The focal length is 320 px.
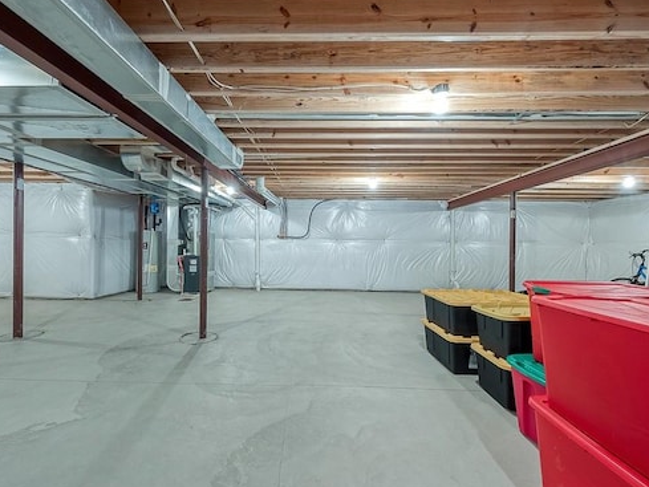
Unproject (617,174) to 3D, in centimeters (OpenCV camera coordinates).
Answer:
(404, -95, 461)

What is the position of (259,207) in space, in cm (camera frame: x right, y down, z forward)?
(-147, -80, 706)

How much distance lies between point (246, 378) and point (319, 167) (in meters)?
2.99

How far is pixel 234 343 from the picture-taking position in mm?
3194

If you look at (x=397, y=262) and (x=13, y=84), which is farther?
(x=397, y=262)

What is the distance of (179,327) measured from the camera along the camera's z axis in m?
3.76

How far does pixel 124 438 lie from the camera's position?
5.23 feet

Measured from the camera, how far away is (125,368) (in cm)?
248

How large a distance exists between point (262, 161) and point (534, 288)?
3.33 metres

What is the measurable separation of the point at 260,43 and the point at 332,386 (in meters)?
2.26

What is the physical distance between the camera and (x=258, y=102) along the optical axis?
2.45 meters

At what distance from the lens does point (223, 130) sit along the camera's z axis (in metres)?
3.05

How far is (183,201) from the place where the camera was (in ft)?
21.7

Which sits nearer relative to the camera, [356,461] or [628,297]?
[628,297]

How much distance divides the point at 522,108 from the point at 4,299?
8.06m

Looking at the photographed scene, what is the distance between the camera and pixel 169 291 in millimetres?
6569

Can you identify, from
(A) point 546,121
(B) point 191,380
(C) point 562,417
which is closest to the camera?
(C) point 562,417

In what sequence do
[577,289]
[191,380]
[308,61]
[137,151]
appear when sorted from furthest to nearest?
1. [137,151]
2. [191,380]
3. [308,61]
4. [577,289]

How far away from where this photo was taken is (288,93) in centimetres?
220

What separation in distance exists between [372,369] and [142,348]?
2.14 m

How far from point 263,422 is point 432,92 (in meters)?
2.33

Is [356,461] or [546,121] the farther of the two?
[546,121]

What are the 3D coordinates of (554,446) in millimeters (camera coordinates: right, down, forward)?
(815, 725, 1171)
